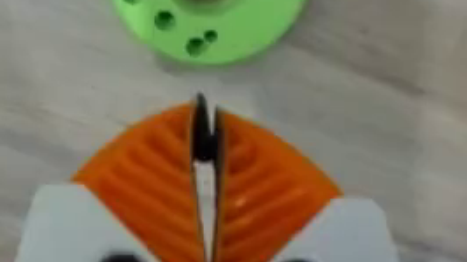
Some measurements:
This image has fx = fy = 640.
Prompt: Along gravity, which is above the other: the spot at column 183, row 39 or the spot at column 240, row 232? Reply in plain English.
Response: The spot at column 240, row 232 is higher.

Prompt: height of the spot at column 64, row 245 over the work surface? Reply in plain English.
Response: Its height is 19.2 centimetres.

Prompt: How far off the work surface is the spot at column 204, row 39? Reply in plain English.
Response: It's 1.9 centimetres up.

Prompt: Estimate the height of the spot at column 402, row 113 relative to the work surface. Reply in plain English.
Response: Its height is 0.0 centimetres.

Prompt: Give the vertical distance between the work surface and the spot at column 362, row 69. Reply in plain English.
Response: Its height is 0.0 centimetres.

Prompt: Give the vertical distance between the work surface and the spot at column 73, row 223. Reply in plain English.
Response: Its height is 18.6 centimetres.

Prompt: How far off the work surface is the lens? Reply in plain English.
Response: The camera is at 27.8 centimetres.

